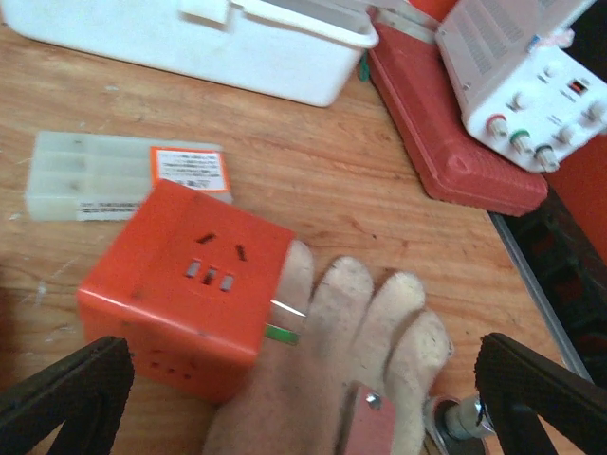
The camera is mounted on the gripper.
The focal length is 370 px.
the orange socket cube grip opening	5.7 centimeters
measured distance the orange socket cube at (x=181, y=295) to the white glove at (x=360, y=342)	10.6 centimeters
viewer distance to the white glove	19.0 centimeters
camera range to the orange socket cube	11.9 centimeters
